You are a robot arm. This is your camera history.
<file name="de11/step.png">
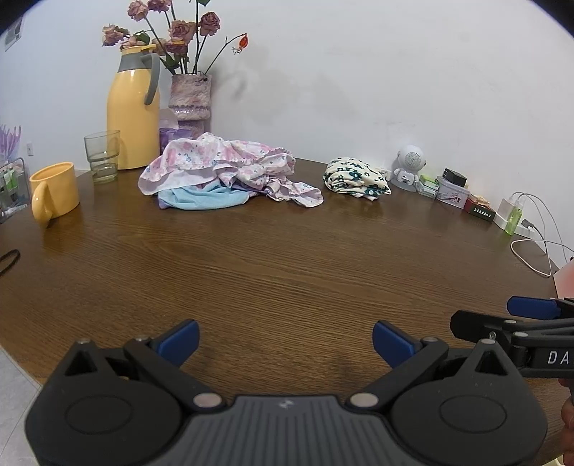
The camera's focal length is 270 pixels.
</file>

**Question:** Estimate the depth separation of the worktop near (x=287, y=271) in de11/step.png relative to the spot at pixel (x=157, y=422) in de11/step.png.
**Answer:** 260mm, approximately.

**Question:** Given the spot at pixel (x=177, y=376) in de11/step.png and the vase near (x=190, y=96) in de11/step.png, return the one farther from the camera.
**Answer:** I think the vase near (x=190, y=96) in de11/step.png.

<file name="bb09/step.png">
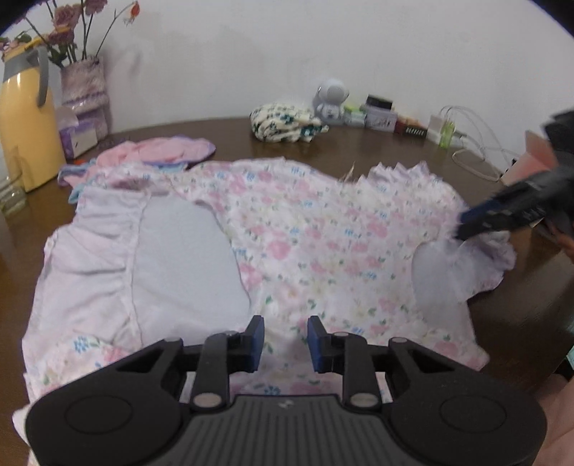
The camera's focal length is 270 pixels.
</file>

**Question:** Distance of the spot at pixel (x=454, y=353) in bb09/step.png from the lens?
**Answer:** Somewhere near 156mm.

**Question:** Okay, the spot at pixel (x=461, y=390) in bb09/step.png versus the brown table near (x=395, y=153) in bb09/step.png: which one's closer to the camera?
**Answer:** The nearer one is the spot at pixel (x=461, y=390) in bb09/step.png.

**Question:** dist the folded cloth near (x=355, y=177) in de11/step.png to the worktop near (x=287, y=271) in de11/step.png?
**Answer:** roughly 324mm

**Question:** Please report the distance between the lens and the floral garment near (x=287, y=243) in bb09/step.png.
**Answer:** Roughly 249mm from the viewpoint.

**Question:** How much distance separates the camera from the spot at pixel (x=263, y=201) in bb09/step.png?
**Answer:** I'd say 304mm.

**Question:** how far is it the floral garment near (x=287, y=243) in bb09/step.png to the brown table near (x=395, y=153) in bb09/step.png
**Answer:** 420mm or so.

